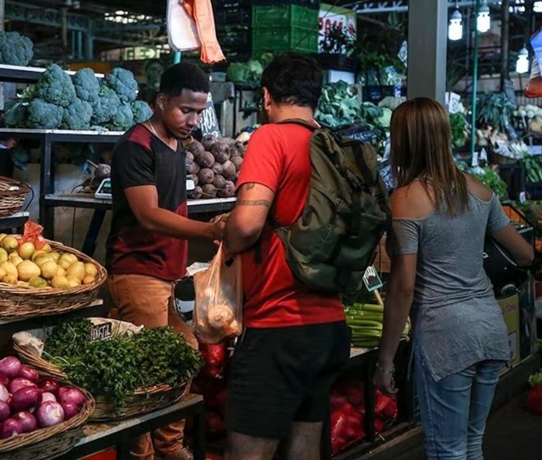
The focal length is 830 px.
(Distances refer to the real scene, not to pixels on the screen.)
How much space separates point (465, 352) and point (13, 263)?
188 cm

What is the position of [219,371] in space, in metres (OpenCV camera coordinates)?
(-0.27, 0.75, 4.40)

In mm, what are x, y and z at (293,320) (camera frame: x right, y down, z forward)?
(77, 319, 2920)

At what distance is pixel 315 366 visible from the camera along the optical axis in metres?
2.98

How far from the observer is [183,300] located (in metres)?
4.20

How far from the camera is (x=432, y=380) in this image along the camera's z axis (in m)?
3.28

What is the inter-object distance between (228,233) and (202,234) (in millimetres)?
657

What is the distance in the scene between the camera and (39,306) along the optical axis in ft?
11.0

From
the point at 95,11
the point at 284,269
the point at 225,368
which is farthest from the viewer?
the point at 95,11

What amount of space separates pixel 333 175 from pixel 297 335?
0.58 meters

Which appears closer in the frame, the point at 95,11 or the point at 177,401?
the point at 177,401

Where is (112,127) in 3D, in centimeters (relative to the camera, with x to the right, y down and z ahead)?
(-104, -67, 543)

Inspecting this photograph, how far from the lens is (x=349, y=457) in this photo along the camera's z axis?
187 inches

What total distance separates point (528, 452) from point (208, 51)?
333cm

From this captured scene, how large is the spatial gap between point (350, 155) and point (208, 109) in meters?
3.21

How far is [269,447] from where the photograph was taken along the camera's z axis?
116 inches

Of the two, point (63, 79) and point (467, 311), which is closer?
point (467, 311)

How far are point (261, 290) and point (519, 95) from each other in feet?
52.6

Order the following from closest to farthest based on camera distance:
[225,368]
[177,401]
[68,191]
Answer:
[177,401] < [225,368] < [68,191]

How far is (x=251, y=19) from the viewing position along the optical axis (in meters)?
9.45

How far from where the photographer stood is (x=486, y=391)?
3340 millimetres

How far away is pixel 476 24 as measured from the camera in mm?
10773

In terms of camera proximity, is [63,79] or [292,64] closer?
[292,64]
